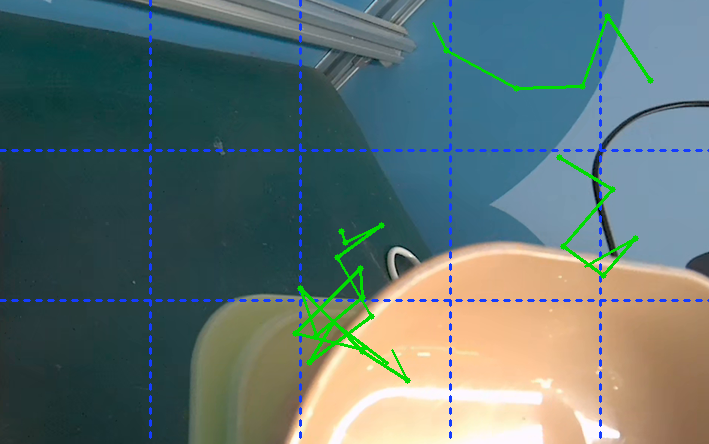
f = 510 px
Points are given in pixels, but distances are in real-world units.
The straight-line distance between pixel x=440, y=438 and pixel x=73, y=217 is 9 inches.
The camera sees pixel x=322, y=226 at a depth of 19 inches.
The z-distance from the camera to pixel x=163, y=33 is 17 inches.
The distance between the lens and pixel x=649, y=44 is 23 inches.
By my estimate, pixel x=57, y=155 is 11 inches from the camera.
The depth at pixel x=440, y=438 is 6 inches.
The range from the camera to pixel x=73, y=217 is 11 inches.
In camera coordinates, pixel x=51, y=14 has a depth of 13 inches.
